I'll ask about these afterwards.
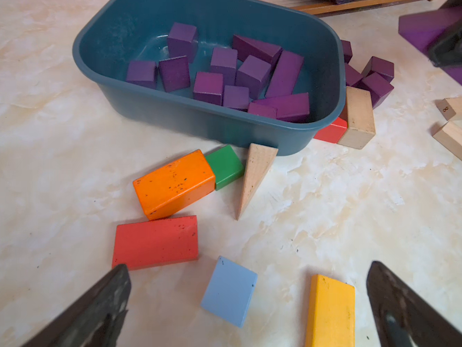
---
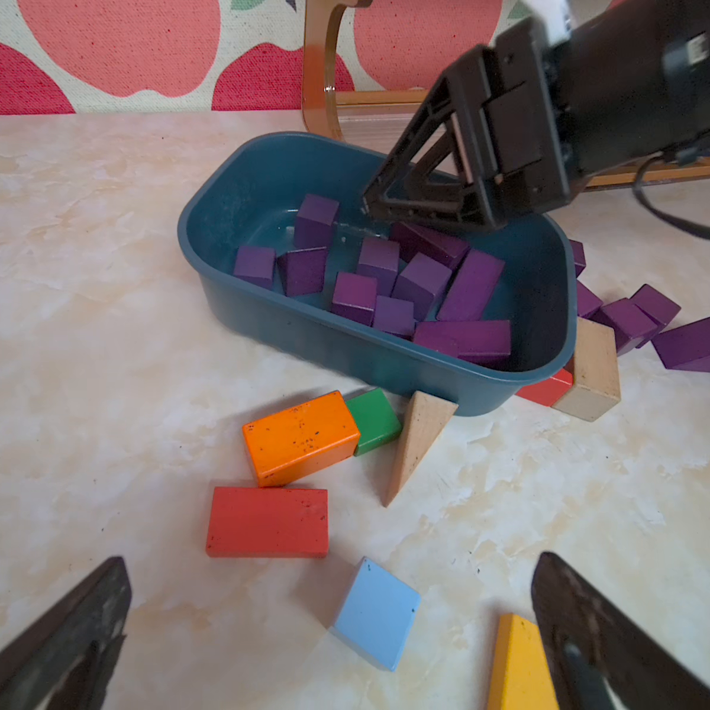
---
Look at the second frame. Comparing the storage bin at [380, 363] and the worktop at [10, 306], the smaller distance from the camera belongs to the storage bin.
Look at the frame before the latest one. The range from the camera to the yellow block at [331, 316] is 0.164 metres.
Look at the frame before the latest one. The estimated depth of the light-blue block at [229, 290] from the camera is 0.152 metres.
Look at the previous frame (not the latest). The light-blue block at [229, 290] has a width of 0.029 metres.
